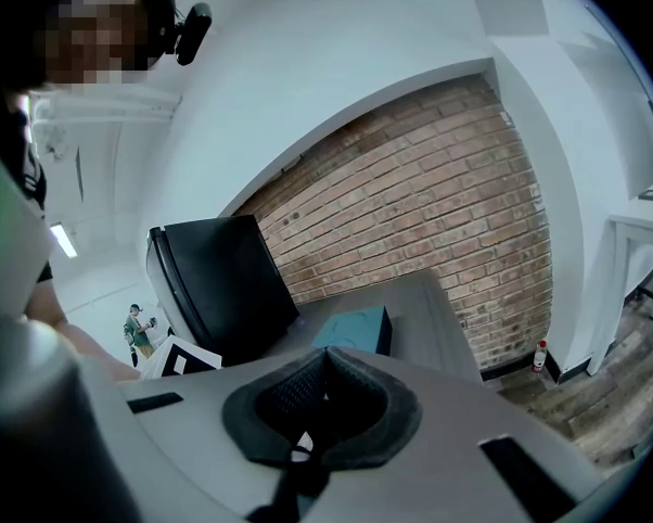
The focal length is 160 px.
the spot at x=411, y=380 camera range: 0.06 metres
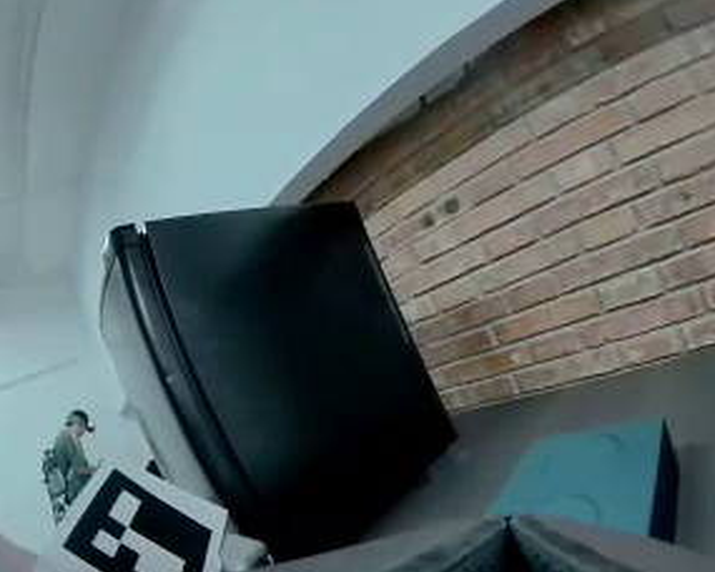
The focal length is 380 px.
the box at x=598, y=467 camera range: 0.25 metres
